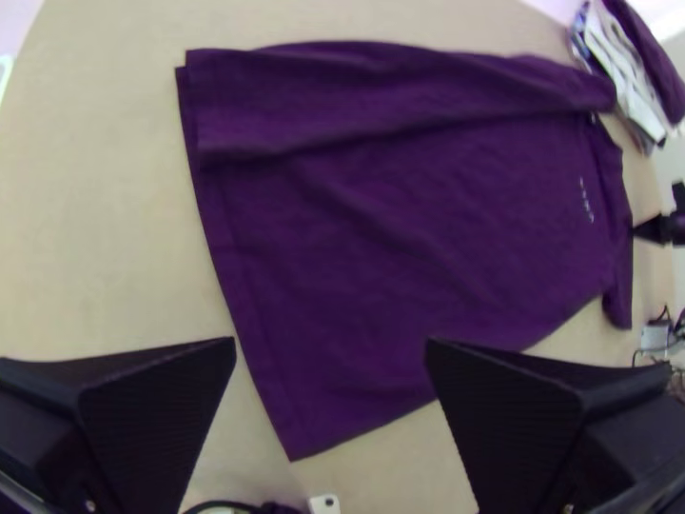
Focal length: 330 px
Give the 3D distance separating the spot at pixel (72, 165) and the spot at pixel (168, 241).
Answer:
123 mm
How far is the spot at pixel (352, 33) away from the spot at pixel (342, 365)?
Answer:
328 mm
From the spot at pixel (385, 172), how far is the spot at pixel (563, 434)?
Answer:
251 mm
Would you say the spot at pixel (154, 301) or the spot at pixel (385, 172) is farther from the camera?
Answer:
the spot at pixel (385, 172)
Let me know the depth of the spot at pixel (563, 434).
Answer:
45 mm
